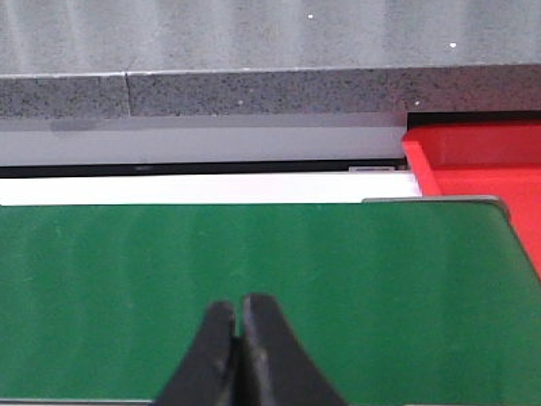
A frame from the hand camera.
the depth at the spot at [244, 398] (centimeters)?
About 9.5 centimetres

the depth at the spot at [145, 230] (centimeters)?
About 35.7 centimetres

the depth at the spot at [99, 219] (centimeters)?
About 36.7 centimetres

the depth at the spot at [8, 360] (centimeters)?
About 27.4 centimetres

